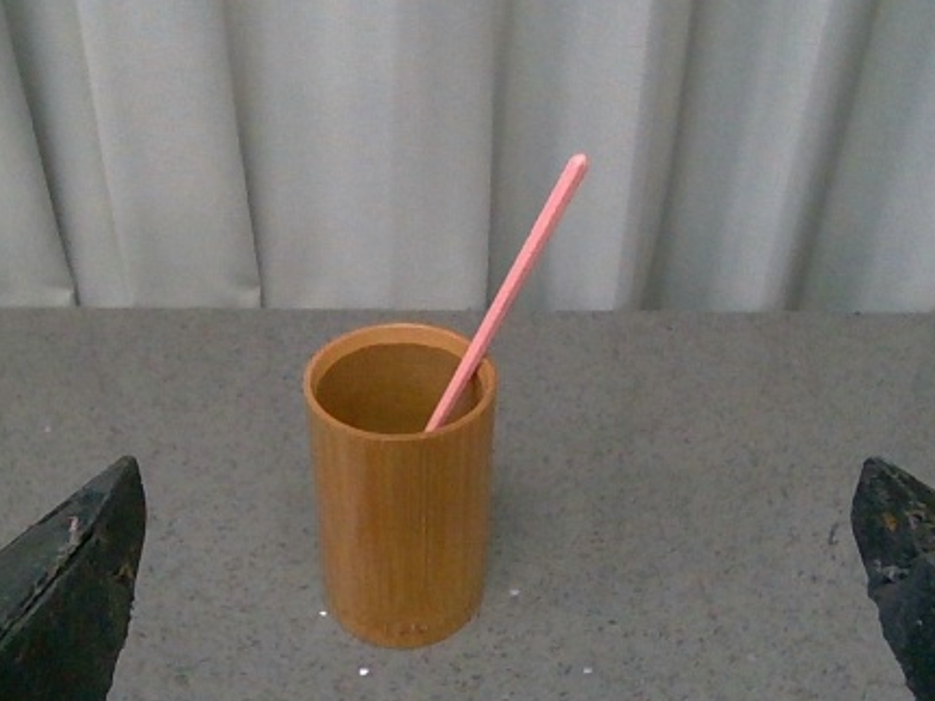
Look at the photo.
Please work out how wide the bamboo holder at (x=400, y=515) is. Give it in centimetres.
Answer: 7.5 cm
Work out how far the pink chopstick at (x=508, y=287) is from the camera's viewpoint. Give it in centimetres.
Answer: 37.1 cm
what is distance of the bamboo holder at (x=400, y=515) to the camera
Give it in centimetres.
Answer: 35.6 cm
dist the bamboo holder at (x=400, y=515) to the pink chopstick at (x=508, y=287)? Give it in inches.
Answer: 4.2 in
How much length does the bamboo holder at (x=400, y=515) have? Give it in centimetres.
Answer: 15.0 cm
